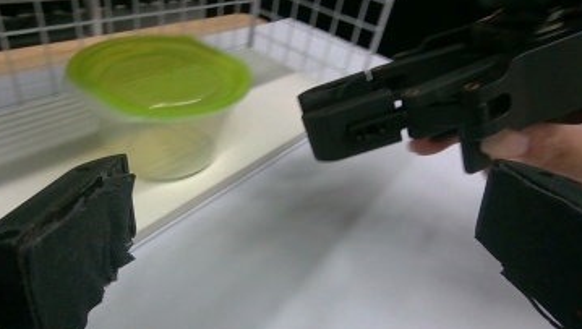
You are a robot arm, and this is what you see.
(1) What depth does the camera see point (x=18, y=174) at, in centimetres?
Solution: 20.3
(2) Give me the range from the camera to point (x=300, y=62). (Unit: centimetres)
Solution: 45.7
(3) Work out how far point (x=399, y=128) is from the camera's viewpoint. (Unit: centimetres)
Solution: 15.6
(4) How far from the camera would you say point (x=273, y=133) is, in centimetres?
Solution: 29.6
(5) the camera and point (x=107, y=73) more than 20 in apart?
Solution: No.
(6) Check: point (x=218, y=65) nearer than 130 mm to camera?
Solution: No.
